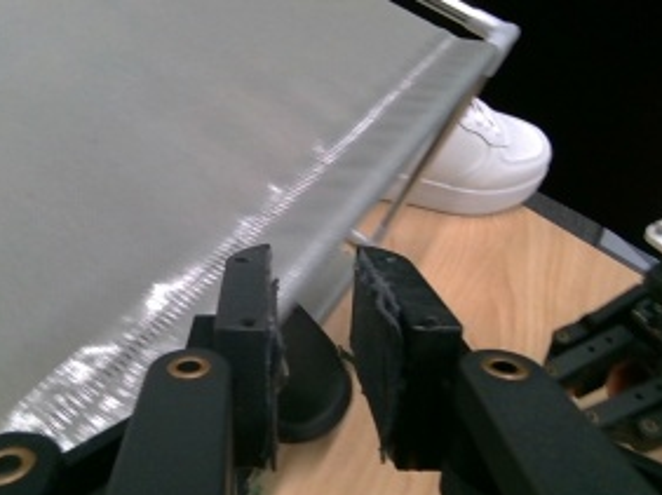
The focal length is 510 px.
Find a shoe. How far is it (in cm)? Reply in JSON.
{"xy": [482, 174], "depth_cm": 46.3}
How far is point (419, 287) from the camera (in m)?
0.09
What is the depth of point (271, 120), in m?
0.20
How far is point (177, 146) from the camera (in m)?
0.18
